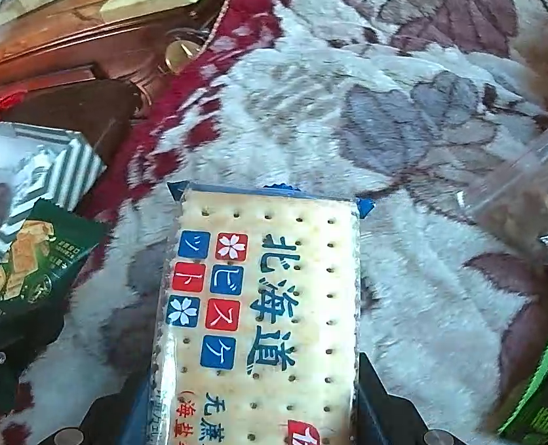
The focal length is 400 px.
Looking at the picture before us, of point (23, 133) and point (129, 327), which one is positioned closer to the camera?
point (129, 327)

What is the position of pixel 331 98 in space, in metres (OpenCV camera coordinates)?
(0.040, -0.086, 0.269)

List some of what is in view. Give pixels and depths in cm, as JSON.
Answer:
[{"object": "Hokkaido cracker pack", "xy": [256, 362], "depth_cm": 10.1}]

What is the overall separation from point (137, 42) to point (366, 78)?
1.497ft

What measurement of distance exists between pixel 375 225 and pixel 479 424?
11.1 centimetres

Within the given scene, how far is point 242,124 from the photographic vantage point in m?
0.271

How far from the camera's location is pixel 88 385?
187 millimetres

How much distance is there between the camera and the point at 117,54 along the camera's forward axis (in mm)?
619

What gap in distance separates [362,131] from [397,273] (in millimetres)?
100

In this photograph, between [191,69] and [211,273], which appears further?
[191,69]

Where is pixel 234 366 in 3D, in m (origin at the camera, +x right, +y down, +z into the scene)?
(-0.010, 0.037, 0.100)

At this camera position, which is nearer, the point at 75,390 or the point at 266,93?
the point at 75,390

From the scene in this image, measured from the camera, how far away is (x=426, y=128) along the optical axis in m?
0.243

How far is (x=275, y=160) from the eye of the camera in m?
0.245

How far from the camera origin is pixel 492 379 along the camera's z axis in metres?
0.151

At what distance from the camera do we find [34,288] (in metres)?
0.149

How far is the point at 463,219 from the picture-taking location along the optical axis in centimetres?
19.9

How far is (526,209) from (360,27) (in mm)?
240
